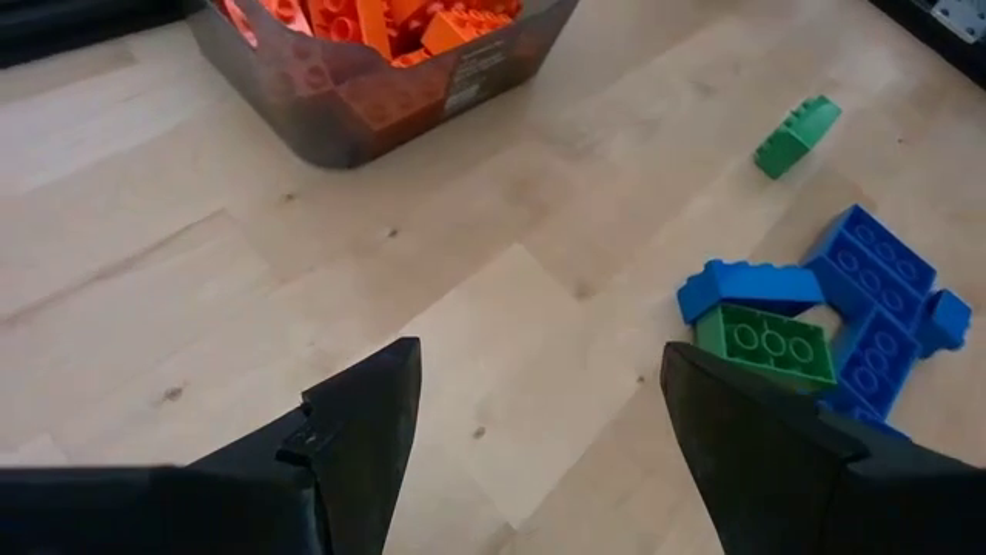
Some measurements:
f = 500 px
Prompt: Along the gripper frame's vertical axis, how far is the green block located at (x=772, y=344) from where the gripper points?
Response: 0.062m down

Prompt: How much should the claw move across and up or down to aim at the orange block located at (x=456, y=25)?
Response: 0.031m to the left; 0.093m up

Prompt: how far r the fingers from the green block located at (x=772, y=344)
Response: 0.199m

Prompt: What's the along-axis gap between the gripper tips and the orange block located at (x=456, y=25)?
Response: 0.186m

